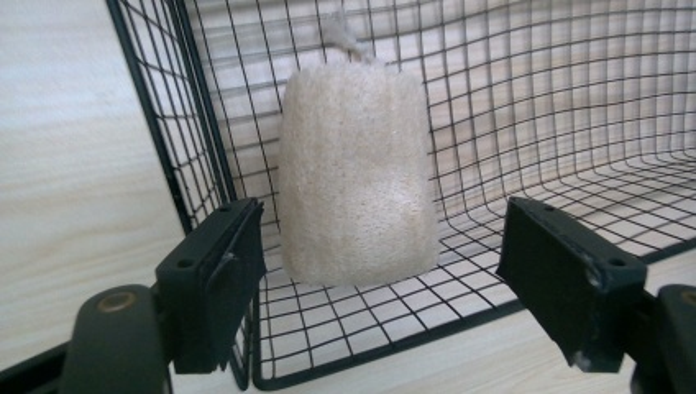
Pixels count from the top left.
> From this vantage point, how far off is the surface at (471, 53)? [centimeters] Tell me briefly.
The estimated depth of the surface at (471, 53) from the camera is 19.1 centimeters.
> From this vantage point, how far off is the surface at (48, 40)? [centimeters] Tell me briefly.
The estimated depth of the surface at (48, 40) from the camera is 14.2 centimeters.
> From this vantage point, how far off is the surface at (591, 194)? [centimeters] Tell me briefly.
The estimated depth of the surface at (591, 194) from the camera is 23.2 centimeters.
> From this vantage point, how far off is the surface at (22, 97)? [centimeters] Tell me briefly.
The estimated depth of the surface at (22, 97) from the camera is 14.4 centimeters.
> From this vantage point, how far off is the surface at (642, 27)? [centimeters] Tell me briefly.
The estimated depth of the surface at (642, 27) from the camera is 21.5 centimeters.
